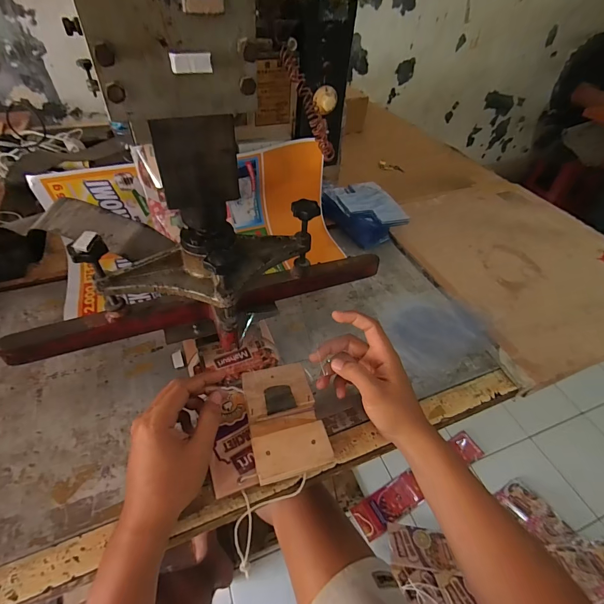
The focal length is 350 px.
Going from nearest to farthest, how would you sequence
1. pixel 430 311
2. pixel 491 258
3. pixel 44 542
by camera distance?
pixel 44 542 < pixel 430 311 < pixel 491 258

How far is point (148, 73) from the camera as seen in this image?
25.0 cm

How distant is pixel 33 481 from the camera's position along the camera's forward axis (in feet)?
1.196

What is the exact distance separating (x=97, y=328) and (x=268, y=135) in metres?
0.413

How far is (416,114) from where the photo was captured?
1.980m

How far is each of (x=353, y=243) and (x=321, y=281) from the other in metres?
0.223

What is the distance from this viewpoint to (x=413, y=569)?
1.005 m

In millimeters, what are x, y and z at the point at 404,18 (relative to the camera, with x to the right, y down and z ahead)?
(484, -1335, 1638)

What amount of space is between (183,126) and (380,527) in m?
1.267

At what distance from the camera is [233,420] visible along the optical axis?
0.420 m

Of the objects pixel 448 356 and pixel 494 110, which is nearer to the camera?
pixel 448 356

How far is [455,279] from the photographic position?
0.631 meters

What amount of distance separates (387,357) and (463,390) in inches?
6.35

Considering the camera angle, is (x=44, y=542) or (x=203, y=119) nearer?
(x=203, y=119)

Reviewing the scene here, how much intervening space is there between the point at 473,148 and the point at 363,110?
1622mm

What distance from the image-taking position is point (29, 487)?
1.184ft

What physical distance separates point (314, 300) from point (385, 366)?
0.215 m

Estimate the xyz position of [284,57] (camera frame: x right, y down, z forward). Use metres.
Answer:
(-0.027, -0.363, 0.516)

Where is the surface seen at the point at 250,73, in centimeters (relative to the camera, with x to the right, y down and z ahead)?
(-4.0, -17.9, 27.2)

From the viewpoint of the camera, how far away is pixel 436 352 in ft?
1.655

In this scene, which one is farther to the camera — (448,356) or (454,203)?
(454,203)

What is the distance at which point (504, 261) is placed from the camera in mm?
675

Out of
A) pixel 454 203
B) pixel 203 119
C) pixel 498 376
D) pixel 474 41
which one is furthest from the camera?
pixel 474 41
